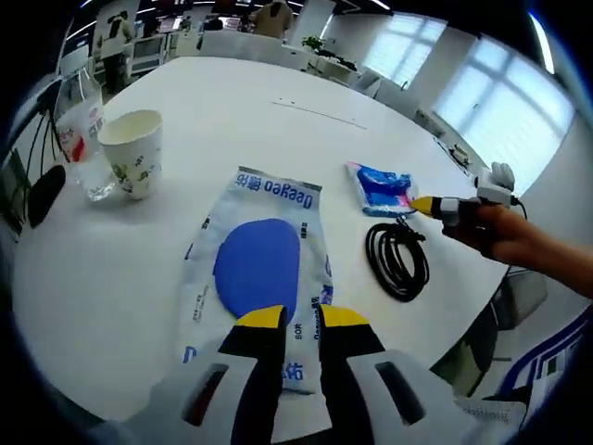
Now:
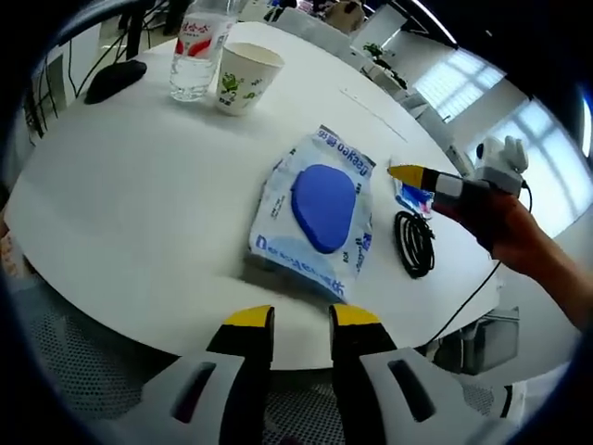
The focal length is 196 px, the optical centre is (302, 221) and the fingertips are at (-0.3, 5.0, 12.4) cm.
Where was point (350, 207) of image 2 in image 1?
[295, 261]
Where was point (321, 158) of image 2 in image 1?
[244, 213]
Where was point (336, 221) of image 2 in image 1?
[279, 288]
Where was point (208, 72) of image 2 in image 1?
[102, 165]
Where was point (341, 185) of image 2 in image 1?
[278, 238]
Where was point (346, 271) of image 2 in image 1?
[301, 348]
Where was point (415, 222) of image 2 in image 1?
[394, 230]
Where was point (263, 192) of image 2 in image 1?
[179, 296]
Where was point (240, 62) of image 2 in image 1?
[115, 150]
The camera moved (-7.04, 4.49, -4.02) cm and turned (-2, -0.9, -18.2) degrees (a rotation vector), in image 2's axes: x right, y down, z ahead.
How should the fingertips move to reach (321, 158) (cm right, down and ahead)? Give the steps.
Match in image 1: (244, 213)
Lens distortion: small
Corrected for the turn = (244, 213) rotated by (2, 0.9, 18.2) degrees = (254, 189)
Parallax in x = 254 - 321 = -67 px
Pixels from centre = 254 - 302 = -48 px
Depth = (focal length * move right - pixels from centre * move ahead) / parallax = (196 * (-7.04) - (-48) * (-4.02)) / (-67) = (-1379.84 - 192.96) / (-67) = -1572.8 / (-67) = 23.5 cm
Right of the camera ~ 2.3 cm
Down from the camera ~ -7.9 cm
From the fingertips = (right, down, depth) - fingertips = (2.3, -7.9, 23.5) - (-0.3, 5.0, 12.4) = (2.6, -12.9, 11.1) cm
Is that point where the fingertips would close? no
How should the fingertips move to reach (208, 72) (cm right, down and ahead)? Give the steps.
Match in image 1: (102, 165)
Lens distortion: too large to triangulate
Estimated depth ~ 15.4 cm
Right of the camera ~ -10.6 cm
Down from the camera ~ -16.8 cm
From the fingertips = (right, down, depth) - fingertips = (-10.6, -16.8, 15.4) - (-0.3, 5.0, 12.4) = (-10.3, -21.8, 3.0) cm
Is that point where the fingertips would close? no
